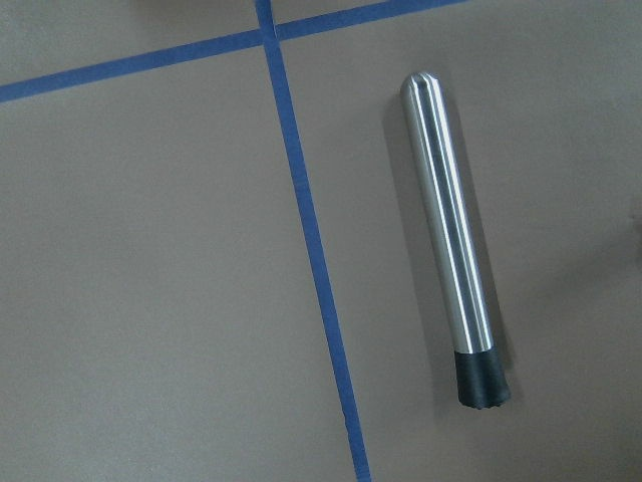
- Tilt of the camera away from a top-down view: 6 degrees
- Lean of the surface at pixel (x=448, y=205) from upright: 88 degrees
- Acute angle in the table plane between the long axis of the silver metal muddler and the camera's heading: 8 degrees
